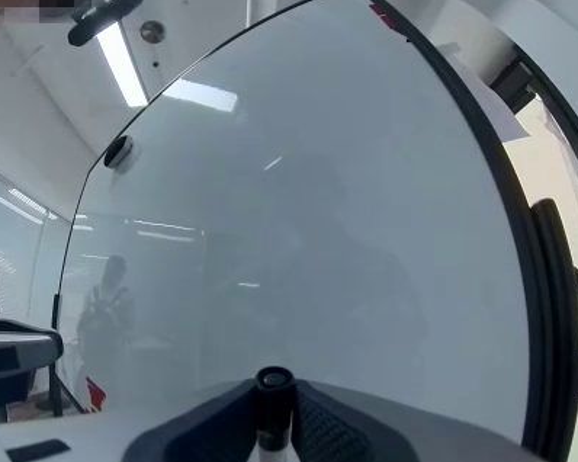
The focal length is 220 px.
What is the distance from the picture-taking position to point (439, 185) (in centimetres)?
16.0

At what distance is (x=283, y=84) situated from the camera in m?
0.294

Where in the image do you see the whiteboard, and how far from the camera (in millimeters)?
(315, 192), 207 millimeters

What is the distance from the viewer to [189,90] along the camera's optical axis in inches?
18.17

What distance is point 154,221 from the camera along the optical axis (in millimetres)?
330

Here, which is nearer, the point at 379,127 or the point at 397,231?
the point at 397,231

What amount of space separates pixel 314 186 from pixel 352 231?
0.060 m

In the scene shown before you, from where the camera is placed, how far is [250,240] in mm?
222

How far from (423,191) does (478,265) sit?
70 millimetres

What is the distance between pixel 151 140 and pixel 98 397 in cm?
59.3

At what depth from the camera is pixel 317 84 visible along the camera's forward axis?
0.864ft

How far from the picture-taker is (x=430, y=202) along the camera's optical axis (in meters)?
0.159

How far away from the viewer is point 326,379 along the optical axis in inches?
5.62

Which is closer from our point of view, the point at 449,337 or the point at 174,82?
the point at 449,337

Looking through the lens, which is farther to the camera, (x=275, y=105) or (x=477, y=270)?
(x=275, y=105)

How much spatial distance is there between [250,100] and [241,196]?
0.568ft

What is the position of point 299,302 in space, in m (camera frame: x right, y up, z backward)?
(0.010, -0.060, -0.176)

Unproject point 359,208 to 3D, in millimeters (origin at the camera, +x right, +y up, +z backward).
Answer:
(59, 20, -183)
